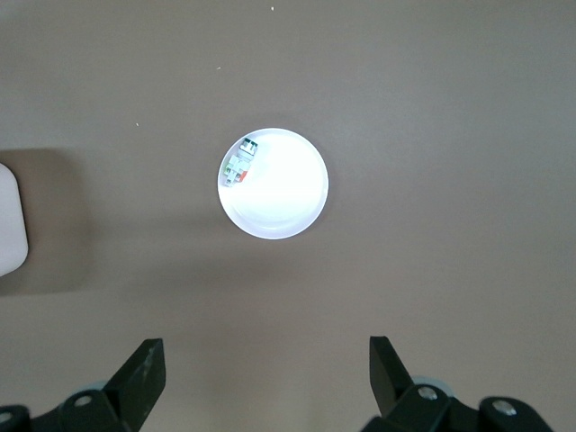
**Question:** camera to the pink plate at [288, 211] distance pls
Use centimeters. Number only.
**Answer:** 59.9

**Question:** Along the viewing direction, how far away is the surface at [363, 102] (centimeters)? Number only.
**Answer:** 57.4

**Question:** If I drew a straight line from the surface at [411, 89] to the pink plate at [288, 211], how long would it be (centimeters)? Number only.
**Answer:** 28.6

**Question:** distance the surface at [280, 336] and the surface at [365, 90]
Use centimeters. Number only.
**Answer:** 45.2

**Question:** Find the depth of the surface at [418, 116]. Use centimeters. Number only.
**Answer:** 57.6

